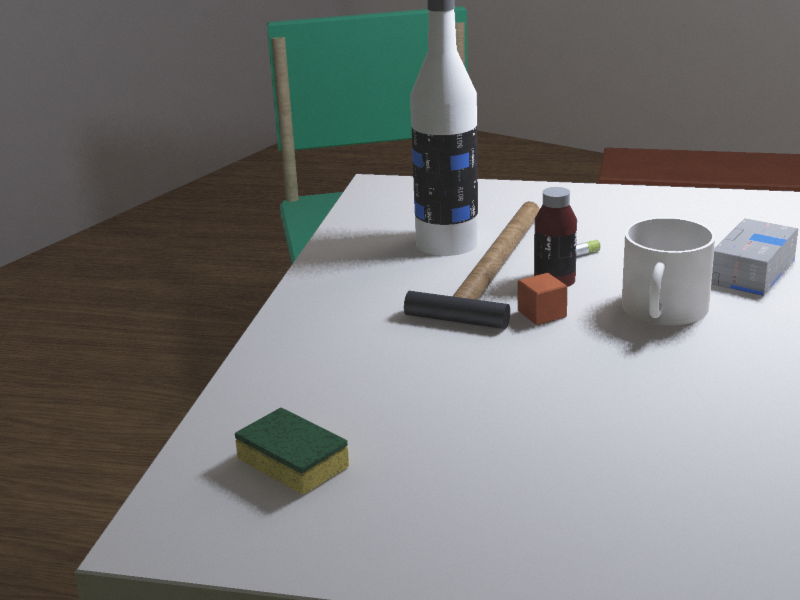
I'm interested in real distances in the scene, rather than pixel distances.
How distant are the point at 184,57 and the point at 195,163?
36.5 cm

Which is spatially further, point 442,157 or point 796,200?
point 796,200

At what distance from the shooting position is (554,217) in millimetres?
1285

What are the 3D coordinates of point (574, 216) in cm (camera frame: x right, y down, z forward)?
(19.1, -9.1, 129.6)

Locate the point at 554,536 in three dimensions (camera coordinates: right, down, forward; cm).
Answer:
(12.1, 18.5, 92.8)

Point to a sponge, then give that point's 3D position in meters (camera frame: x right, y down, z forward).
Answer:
(292, 450), at (-0.091, 0.127, 1.001)

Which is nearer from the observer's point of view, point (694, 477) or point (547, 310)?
point (694, 477)

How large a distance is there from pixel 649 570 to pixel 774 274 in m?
0.520

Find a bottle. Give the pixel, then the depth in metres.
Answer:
[444, 143], 1.345 metres

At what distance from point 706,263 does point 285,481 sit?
19.68 inches

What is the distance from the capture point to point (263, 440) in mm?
1016

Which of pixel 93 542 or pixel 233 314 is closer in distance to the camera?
pixel 93 542

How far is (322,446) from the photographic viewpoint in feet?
3.295

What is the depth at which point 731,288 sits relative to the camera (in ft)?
4.264

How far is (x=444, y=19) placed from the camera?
1306mm

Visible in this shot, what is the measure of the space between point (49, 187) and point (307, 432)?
9.031 ft

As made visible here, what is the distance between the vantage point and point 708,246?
1.205 meters

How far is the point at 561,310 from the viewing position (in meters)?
1.248

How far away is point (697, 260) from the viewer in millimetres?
1202
